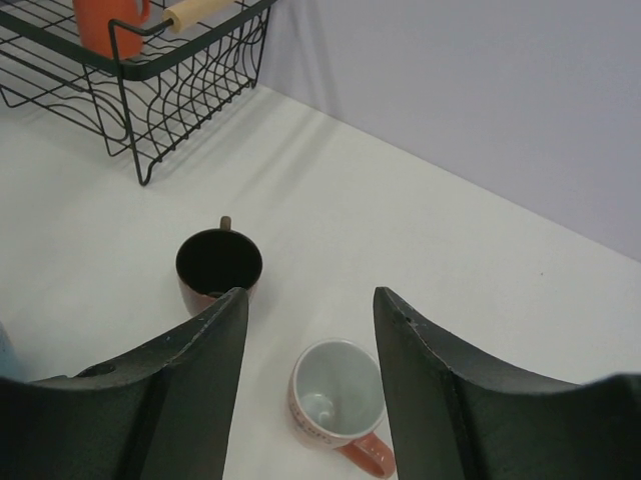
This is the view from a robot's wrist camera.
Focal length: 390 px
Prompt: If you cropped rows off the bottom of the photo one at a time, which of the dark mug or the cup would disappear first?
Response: the cup

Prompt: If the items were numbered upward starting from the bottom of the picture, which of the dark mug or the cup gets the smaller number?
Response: the cup

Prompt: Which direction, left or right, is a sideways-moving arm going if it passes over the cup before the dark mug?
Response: left

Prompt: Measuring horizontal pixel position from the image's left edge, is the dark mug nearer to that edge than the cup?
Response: yes

